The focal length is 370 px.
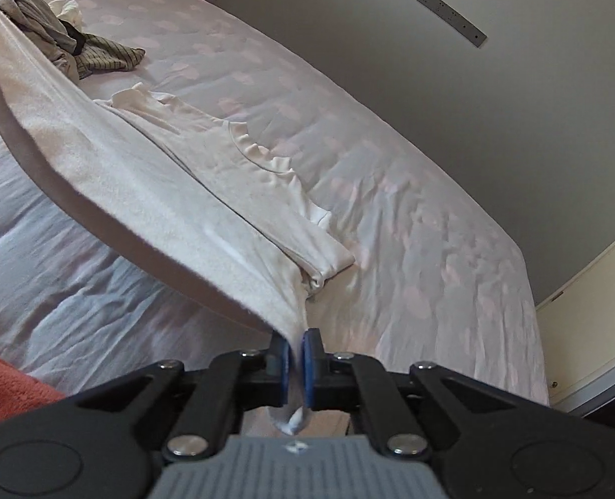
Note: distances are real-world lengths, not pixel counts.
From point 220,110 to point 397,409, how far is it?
738 mm

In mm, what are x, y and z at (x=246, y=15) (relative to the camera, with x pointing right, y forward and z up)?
(-366, 1960, 1444)

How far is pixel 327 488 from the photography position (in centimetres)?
4.6

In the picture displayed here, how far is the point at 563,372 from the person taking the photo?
1.626 meters

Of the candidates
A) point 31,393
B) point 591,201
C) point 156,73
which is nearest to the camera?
point 31,393

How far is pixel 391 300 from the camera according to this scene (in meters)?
0.615

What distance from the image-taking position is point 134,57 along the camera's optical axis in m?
0.617

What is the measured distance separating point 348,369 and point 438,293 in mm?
677

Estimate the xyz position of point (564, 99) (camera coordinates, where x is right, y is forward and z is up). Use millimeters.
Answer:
(1410, 1568, 814)

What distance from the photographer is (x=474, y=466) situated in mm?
49

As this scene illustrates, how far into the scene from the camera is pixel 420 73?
1819 mm

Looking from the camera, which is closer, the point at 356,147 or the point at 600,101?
the point at 356,147

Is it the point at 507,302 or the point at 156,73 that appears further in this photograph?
the point at 507,302

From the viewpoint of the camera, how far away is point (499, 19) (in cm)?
150.8

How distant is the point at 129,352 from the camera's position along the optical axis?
13.15 inches

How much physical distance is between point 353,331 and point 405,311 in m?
0.142

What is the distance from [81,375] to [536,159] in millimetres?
2214

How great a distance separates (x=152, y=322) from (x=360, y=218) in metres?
0.472

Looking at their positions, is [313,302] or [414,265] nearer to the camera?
[313,302]

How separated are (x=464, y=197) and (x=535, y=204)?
99.7 centimetres

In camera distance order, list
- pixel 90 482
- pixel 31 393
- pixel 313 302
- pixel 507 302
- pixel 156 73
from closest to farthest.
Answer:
pixel 90 482 → pixel 31 393 → pixel 313 302 → pixel 156 73 → pixel 507 302

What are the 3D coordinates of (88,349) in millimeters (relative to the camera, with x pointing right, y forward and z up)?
(-213, 311, -98)

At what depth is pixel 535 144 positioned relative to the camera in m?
1.752
